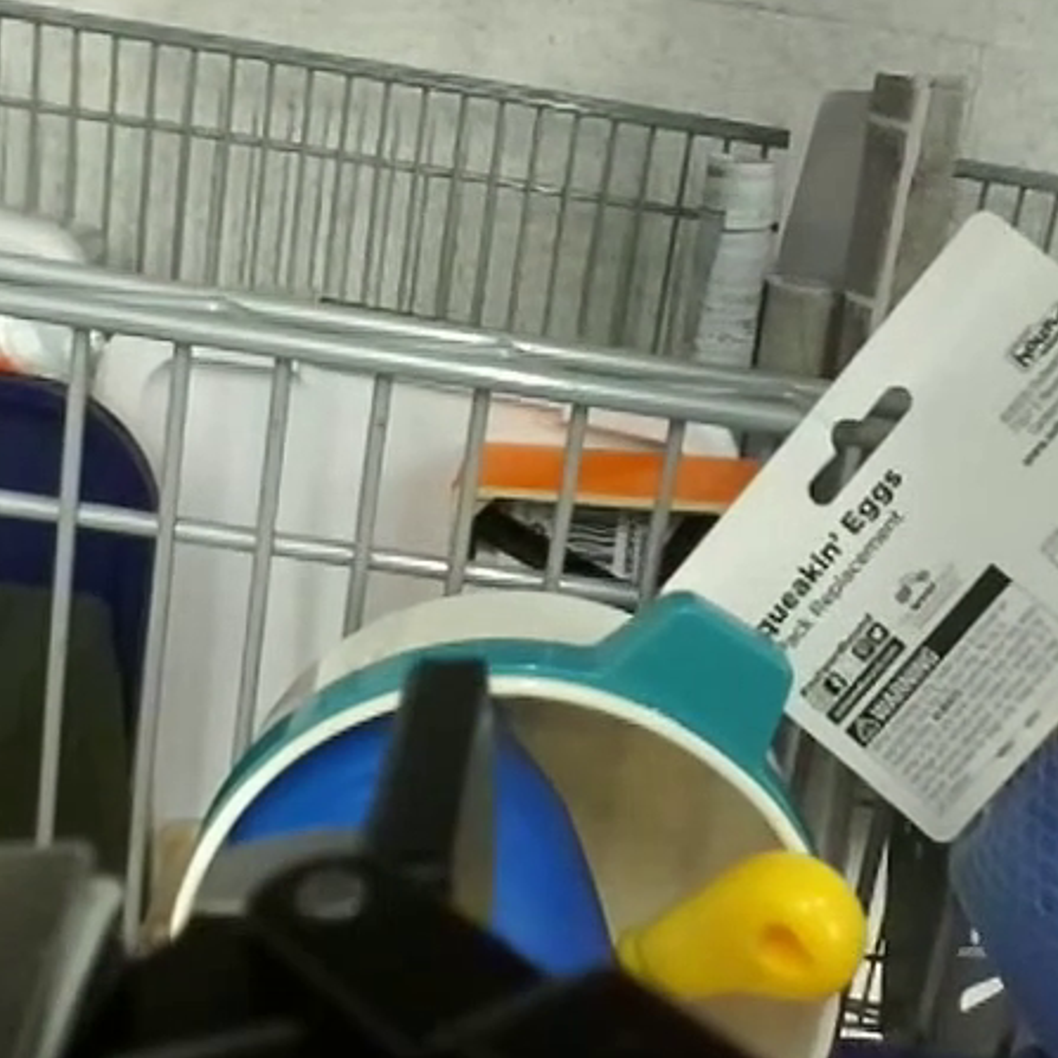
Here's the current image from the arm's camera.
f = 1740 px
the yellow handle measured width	2.6 centimeters
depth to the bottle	32.2 centimeters
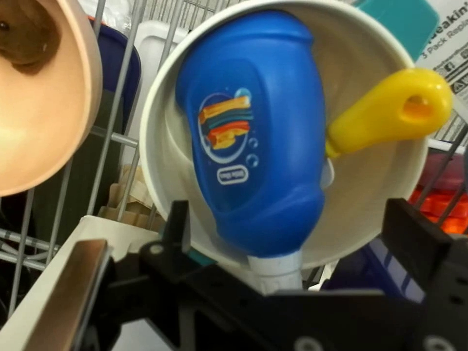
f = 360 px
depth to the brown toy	16.7 centimeters
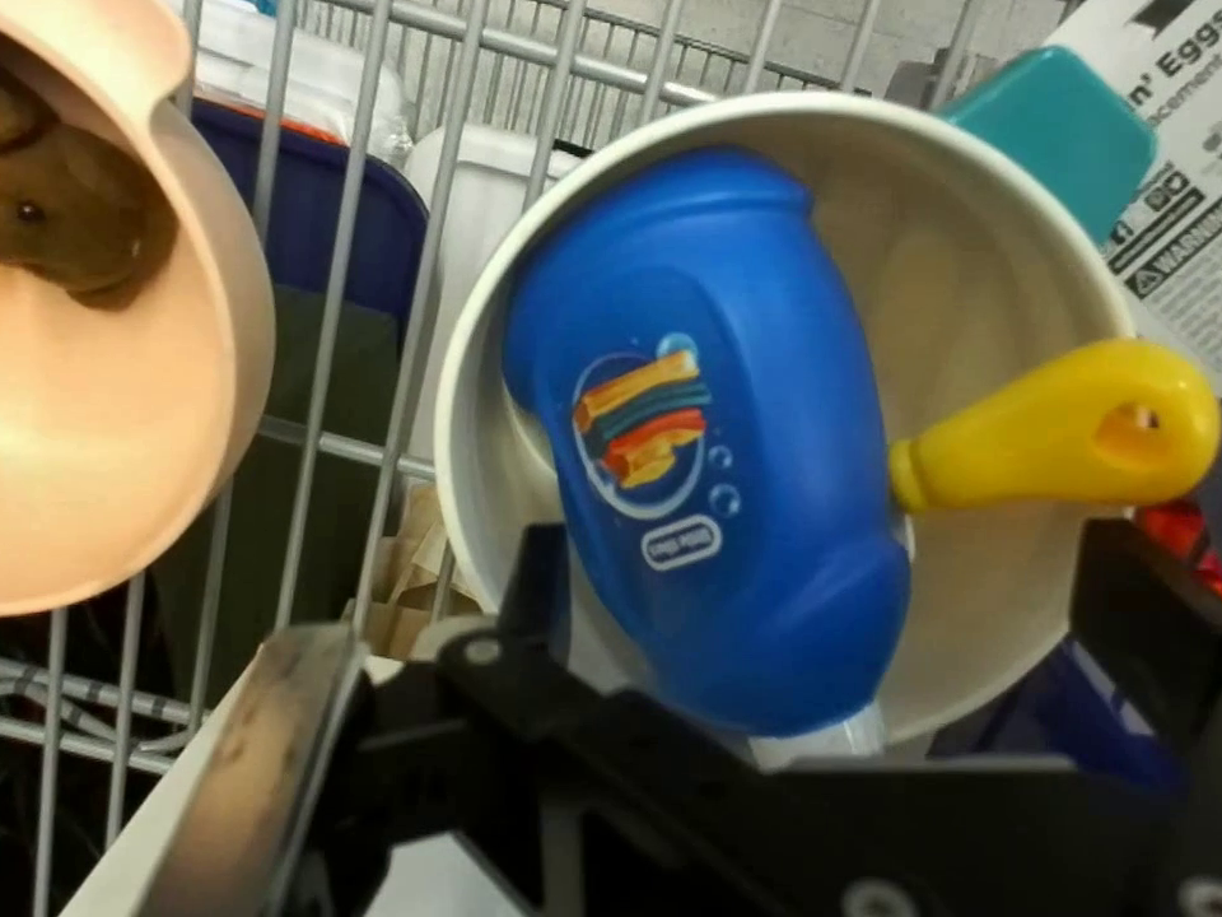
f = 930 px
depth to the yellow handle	15.3 centimeters
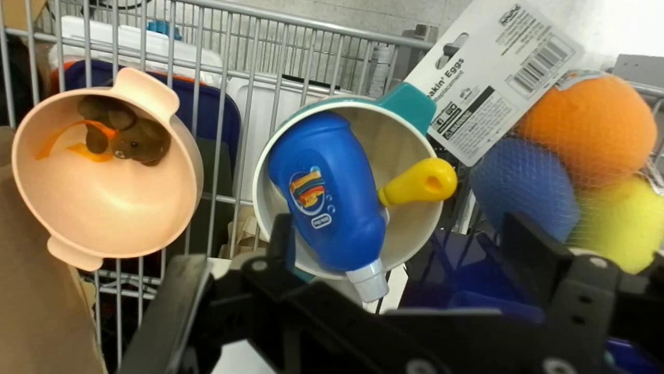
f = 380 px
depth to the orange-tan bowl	30.6 centimeters
